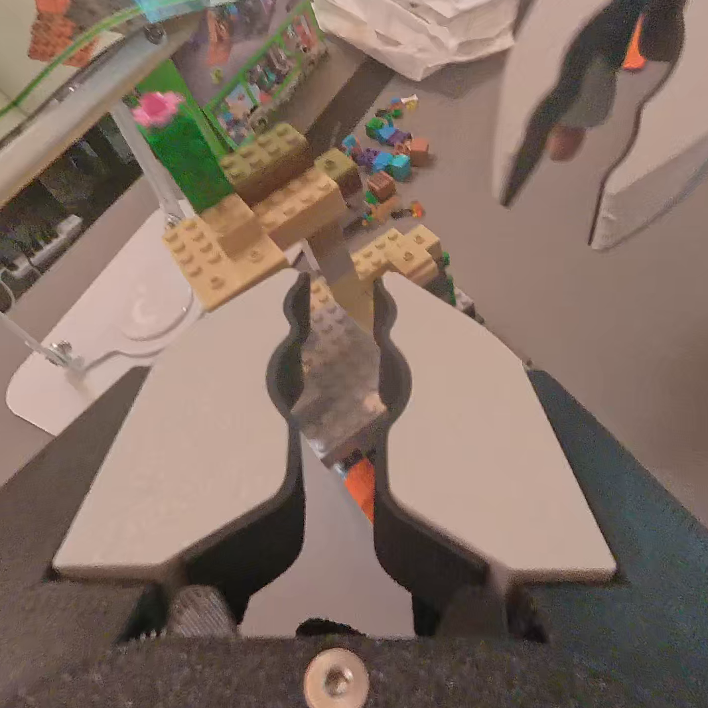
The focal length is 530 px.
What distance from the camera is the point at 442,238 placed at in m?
0.388

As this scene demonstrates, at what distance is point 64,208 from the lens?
1.703m

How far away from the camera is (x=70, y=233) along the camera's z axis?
1.606m

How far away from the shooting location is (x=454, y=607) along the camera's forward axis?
0.061 metres

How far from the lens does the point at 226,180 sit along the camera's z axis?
0.603ft

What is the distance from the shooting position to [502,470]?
77 millimetres

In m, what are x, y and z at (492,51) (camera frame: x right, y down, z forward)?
(0.127, -0.282, 0.476)

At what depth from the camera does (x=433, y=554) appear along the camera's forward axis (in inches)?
2.76

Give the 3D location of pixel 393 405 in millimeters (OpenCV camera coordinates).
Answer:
(7, 9, 104)

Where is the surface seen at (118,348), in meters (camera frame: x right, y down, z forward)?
(-0.177, -0.007, 0.398)

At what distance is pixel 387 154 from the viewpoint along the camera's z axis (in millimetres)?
433

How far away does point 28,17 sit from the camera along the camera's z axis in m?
0.233
